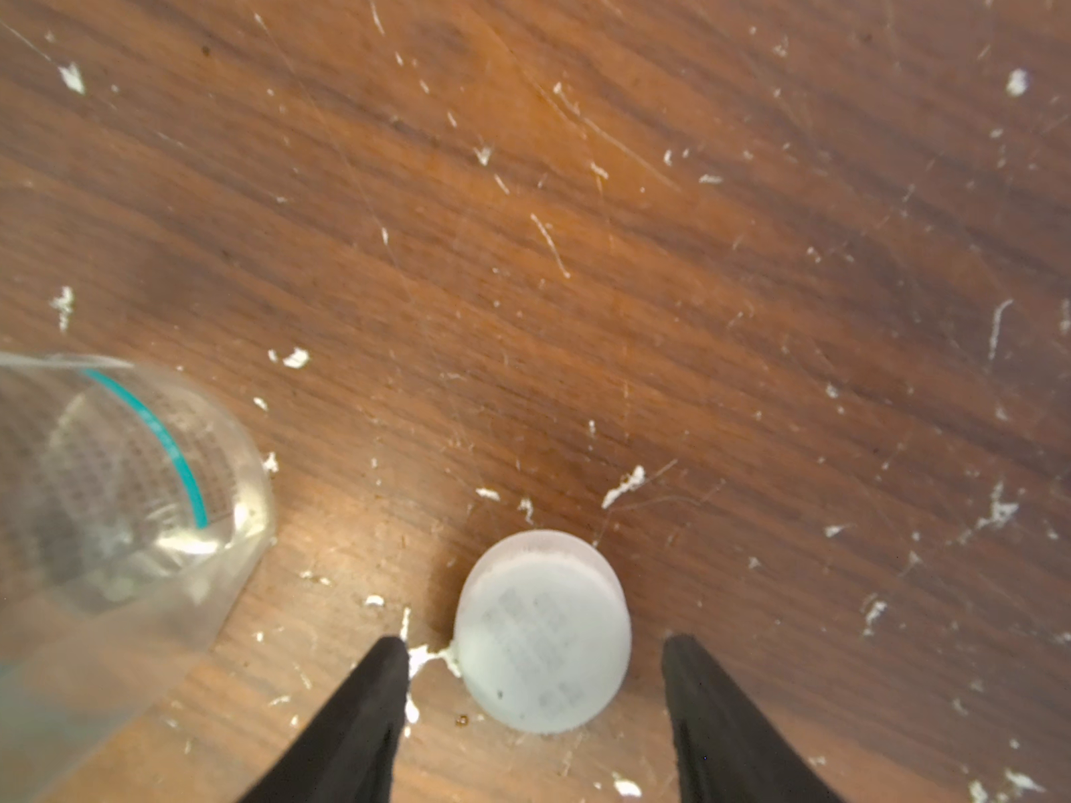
Before I do anything, I need to know how wide the white cap is. Use millimeters. A rough figure will do. ~39 mm
What's the distance from my viewpoint to the white cap (millimeters)? A rough figure will do. ~100 mm
